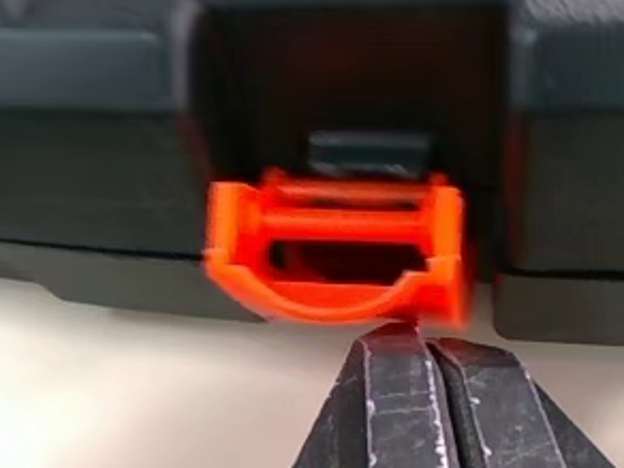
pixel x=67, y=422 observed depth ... 5 inches.
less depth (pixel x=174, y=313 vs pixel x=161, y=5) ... Pixel x=161, y=5.
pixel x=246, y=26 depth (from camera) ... 3 inches.
